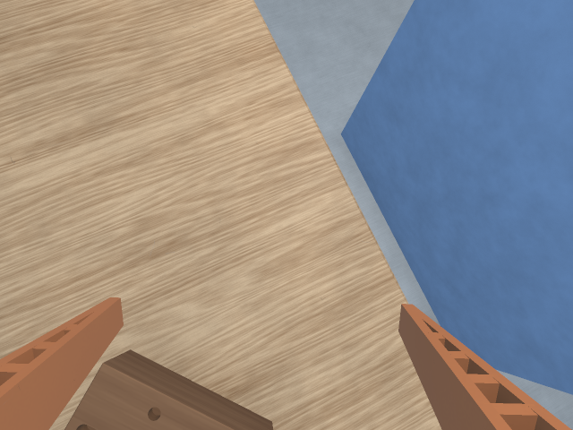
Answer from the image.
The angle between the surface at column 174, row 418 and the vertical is 90°.
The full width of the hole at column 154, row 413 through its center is 0.6 centimetres.
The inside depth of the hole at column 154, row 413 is 0.8 centimetres.
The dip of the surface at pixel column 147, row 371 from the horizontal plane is 90°.
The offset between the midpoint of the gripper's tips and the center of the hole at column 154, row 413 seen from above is 7.1 centimetres.
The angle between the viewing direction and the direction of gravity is 13°.
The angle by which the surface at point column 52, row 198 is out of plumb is 90°.
